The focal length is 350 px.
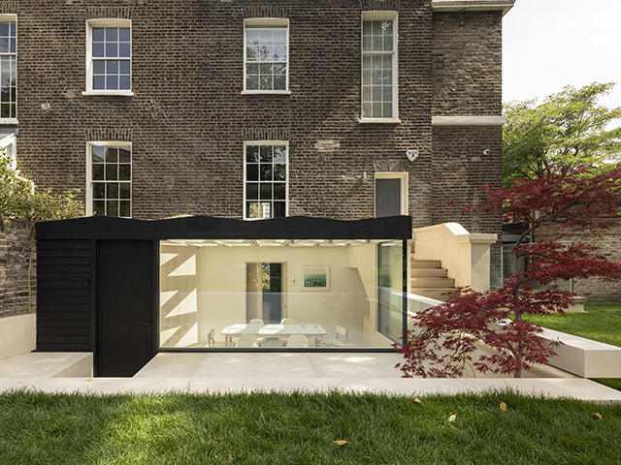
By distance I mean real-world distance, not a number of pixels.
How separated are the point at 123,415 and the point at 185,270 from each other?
3451 mm

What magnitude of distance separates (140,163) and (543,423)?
11.2 m

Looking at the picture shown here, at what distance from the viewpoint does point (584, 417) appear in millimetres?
3510

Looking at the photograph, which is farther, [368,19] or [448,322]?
[368,19]

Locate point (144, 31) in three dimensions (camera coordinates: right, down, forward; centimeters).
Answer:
(-509, -616, 1084)

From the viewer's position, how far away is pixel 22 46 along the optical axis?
424 inches

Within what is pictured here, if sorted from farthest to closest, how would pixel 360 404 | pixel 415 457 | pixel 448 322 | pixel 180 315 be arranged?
pixel 180 315
pixel 448 322
pixel 360 404
pixel 415 457

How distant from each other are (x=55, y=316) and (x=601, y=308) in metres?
14.4

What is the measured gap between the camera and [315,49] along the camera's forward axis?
430 inches

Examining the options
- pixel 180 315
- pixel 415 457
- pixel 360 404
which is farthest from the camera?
pixel 180 315

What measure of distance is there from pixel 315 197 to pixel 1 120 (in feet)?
31.9

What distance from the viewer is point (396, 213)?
11477 millimetres

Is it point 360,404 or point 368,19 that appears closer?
point 360,404

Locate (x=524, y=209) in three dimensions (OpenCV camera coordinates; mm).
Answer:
(2910, -310, 4820)

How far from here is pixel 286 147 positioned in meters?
11.0

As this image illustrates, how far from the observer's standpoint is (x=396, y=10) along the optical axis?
11.0 metres

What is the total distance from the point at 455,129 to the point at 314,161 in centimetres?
487

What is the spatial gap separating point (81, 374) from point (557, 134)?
22777mm

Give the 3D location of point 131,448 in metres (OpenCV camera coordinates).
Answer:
(-1.50, 1.80, 2.96)

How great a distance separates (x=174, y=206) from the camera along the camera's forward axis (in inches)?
425

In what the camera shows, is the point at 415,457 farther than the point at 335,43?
No

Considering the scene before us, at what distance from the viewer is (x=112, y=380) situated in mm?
4434

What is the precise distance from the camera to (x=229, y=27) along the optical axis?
35.8 ft
